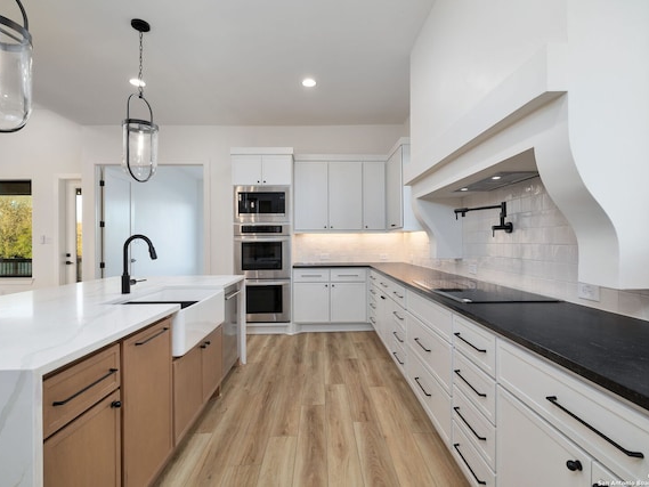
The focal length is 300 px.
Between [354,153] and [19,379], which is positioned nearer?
[19,379]

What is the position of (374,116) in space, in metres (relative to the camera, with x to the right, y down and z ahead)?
(0.71, -1.76, 4.18)

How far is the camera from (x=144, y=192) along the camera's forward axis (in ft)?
17.6

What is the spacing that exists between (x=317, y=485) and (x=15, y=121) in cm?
219

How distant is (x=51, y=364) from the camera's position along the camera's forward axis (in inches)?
33.1

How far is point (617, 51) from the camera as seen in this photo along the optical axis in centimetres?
102

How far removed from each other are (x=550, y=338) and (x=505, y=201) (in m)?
1.33

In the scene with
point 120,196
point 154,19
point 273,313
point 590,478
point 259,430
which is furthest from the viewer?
point 120,196

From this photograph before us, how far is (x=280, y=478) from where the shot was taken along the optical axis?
5.16 ft

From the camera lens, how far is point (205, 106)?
3.89 metres

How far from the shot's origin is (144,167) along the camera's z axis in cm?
235

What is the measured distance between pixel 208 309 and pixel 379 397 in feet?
4.85

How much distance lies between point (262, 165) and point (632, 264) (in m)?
3.74

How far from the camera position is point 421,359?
205cm

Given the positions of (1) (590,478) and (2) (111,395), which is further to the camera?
(2) (111,395)

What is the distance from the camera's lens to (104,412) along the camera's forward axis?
1112 millimetres

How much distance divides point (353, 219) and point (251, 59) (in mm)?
2241

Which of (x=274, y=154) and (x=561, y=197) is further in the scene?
(x=274, y=154)

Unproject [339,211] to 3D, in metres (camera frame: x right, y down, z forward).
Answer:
(0.22, -0.45, 4.22)

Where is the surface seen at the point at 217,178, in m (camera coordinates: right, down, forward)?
(-1.59, -0.97, 4.52)

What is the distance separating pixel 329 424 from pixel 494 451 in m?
1.13

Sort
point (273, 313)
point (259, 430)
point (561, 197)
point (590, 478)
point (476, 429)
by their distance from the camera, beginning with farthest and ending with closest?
point (273, 313) > point (259, 430) > point (476, 429) > point (561, 197) > point (590, 478)

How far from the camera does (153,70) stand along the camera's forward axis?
3.06 metres
